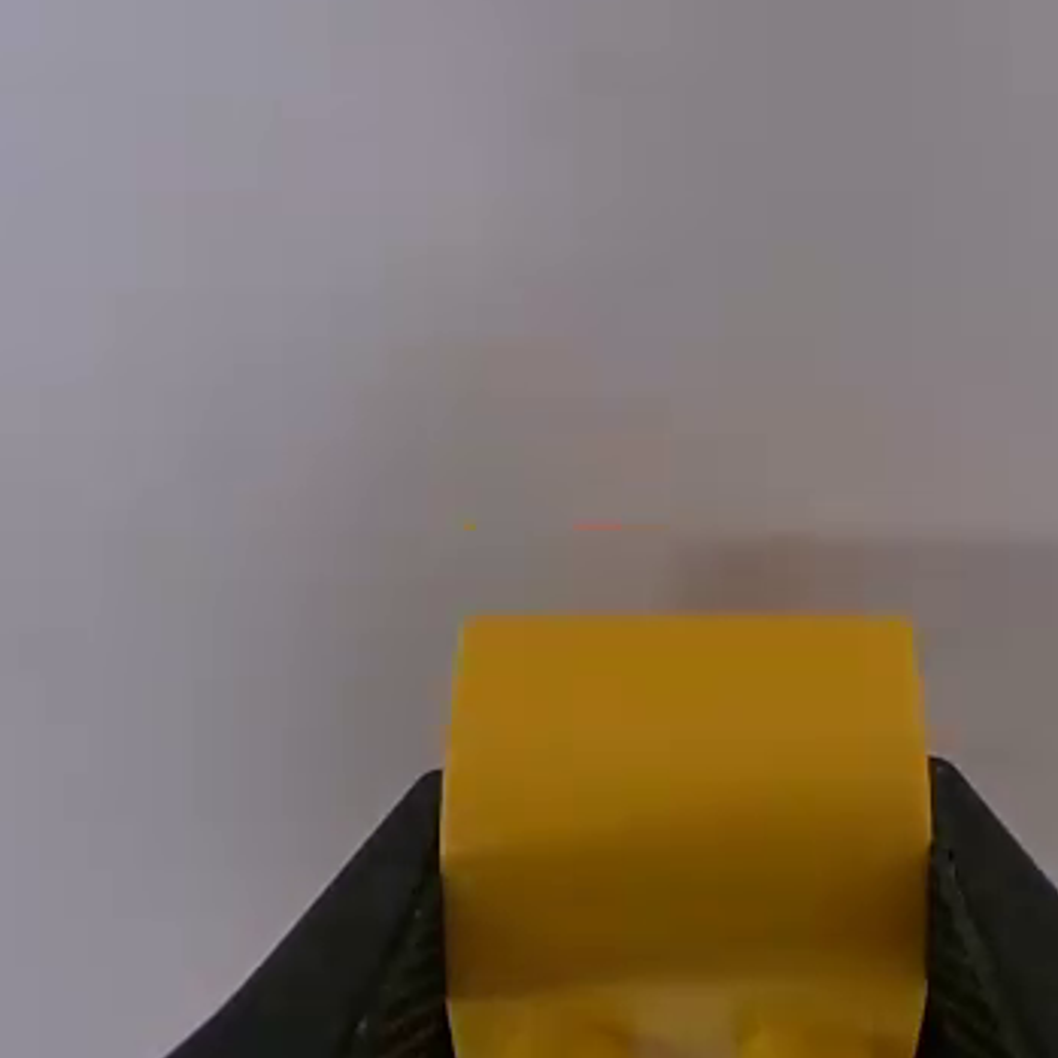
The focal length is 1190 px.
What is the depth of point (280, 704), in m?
0.111
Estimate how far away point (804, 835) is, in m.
0.076
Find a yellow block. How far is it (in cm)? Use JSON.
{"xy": [686, 823], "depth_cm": 7.7}
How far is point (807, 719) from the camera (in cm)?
8.0
